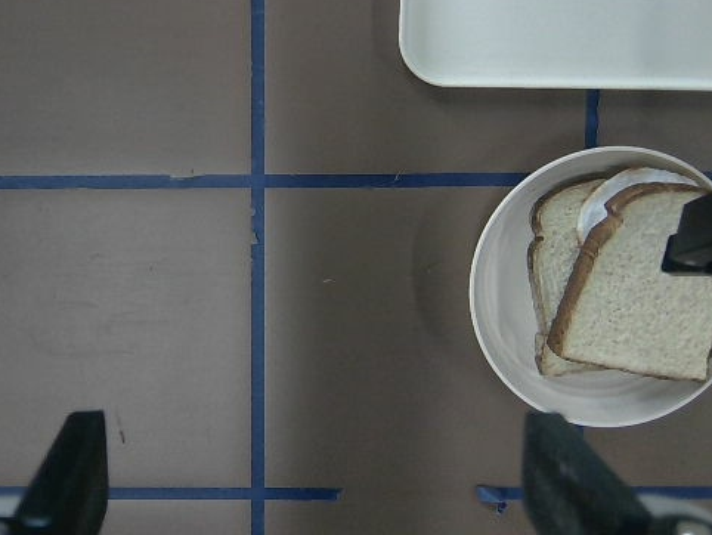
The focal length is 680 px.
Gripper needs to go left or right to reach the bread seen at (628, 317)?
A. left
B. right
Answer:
B
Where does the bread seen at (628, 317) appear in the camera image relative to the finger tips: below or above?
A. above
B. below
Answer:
A
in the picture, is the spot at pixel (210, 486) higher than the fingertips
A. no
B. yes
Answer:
A
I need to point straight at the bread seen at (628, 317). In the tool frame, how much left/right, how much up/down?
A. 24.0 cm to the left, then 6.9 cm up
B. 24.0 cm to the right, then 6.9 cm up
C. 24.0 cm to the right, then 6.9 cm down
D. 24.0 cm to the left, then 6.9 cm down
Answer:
C
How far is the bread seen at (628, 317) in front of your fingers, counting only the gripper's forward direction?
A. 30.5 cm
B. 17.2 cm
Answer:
A
